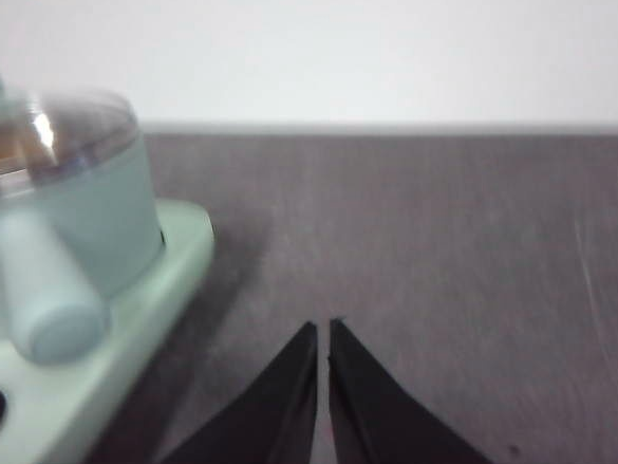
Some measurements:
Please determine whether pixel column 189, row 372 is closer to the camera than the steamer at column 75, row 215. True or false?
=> False.
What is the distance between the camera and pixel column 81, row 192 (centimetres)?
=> ~23.7cm.
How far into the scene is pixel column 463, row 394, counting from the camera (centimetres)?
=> ~27.3cm.
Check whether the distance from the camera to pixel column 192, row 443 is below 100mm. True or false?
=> True.
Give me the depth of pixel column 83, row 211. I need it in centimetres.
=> ~24.1cm.
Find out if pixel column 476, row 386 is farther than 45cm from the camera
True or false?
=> False.
